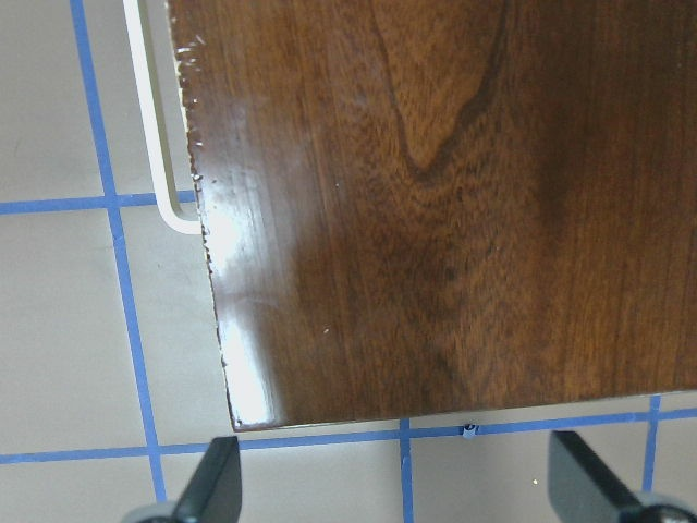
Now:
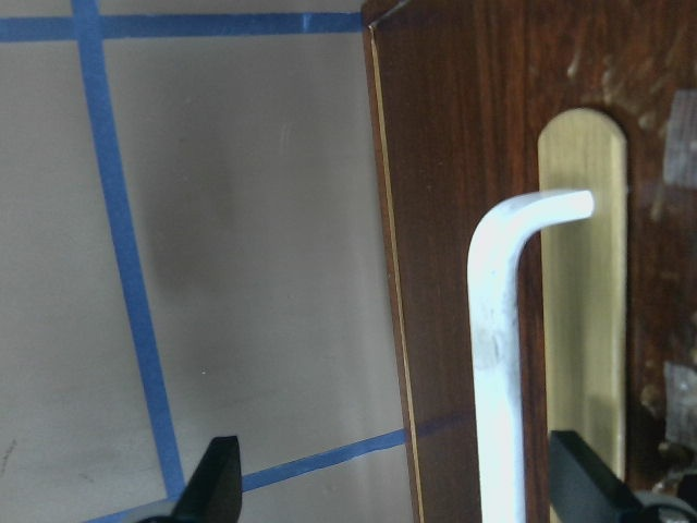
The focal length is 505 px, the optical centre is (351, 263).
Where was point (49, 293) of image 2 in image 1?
[38, 48]
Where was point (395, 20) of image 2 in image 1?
out of view
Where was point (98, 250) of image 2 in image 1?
[64, 23]
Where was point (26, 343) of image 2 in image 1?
[26, 78]
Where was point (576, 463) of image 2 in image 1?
on the gripper
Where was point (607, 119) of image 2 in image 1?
out of view
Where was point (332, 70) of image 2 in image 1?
out of view
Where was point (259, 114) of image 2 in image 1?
out of view
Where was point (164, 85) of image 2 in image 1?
out of view
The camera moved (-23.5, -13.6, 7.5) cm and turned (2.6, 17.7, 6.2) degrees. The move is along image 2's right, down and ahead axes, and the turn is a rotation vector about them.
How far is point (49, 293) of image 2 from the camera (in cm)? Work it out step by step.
In image 1: (38, 48)
Lens distortion: small
With the camera's turn undone = (38, 48) rotated by (-2.6, -17.7, -6.2) degrees = (-260, 67)
Shift in x = -260 - 49 = -309 px
Pixels from centre = -260 - 351 = -611 px
Depth = (focal length * move right - pixels from centre * move ahead) / shift = (505 * (-23.5) - (-611) * 7.5) / (-309) = (-11867.5 - (-4582.5)) / (-309) = -7285 / (-309) = 23.6 cm
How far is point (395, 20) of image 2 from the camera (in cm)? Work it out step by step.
In image 1: out of view, so can't triangulate
Depth by eye: about 22.9 cm
